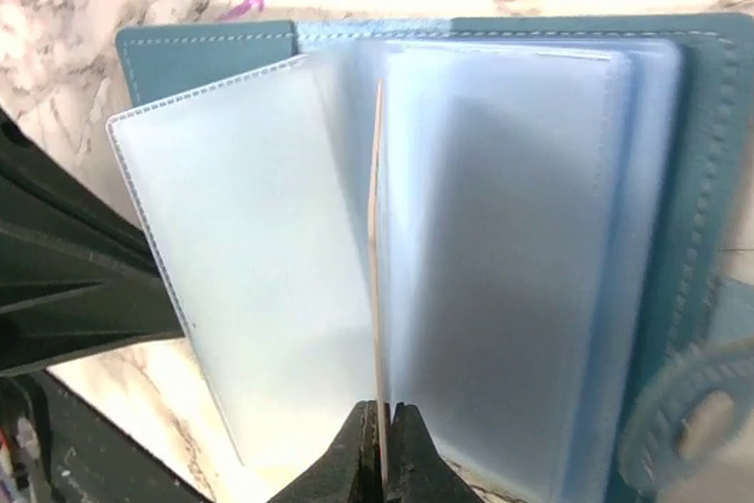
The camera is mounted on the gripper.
Q: Side offset from my fingertips to the card holder at pixel [710, 328], in centimetres? Round it.
A: 6 right
